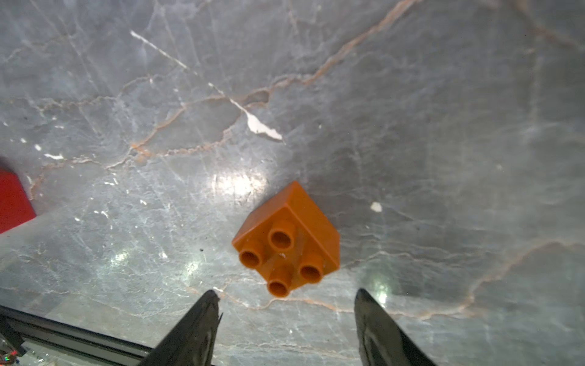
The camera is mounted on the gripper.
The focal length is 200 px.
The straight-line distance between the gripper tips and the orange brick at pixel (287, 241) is 4 cm.
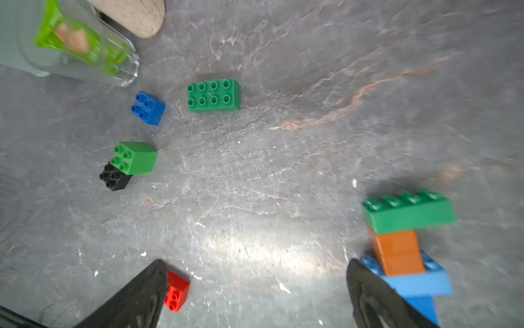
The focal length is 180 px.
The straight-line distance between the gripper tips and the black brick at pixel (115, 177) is 27 cm.
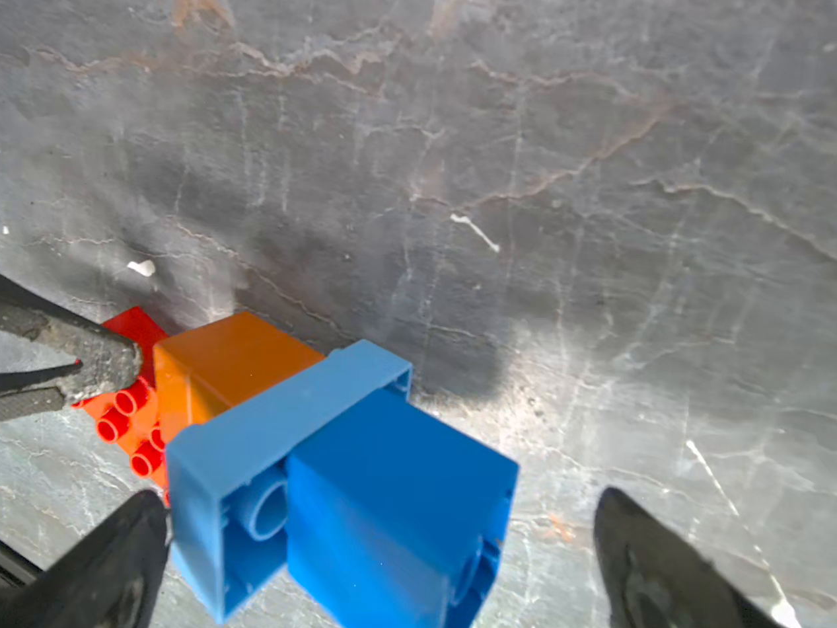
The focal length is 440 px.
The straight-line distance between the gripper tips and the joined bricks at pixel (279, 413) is 3 cm.
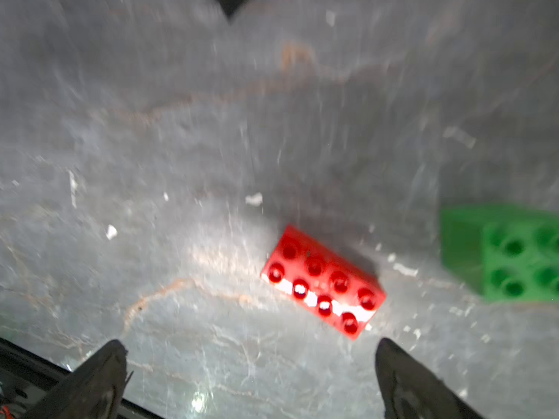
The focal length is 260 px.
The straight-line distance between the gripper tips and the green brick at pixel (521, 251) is 12 cm.
